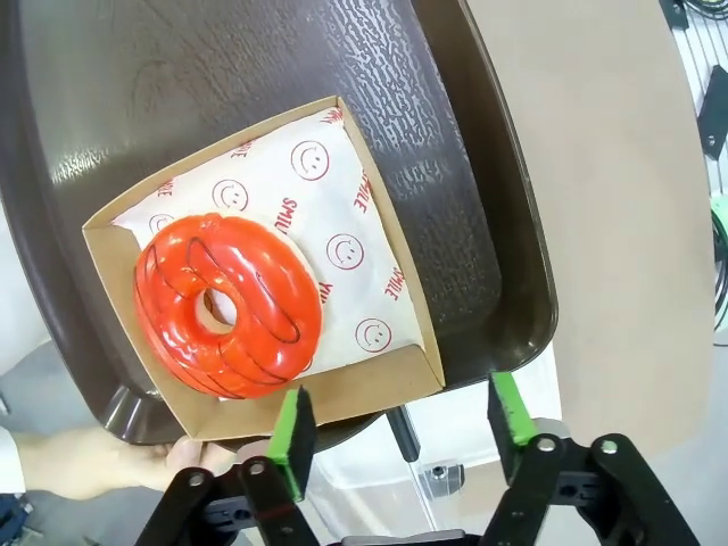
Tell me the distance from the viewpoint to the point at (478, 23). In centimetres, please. Approximately 34 cm.
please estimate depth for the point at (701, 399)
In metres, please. Approximately 0.43 m.
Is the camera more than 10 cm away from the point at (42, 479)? Yes.
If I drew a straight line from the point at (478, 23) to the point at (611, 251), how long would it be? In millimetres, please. Roughly 274 mm.
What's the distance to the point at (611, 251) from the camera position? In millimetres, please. Roughly 389 mm.
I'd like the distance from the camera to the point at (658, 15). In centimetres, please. 30 cm, roughly.
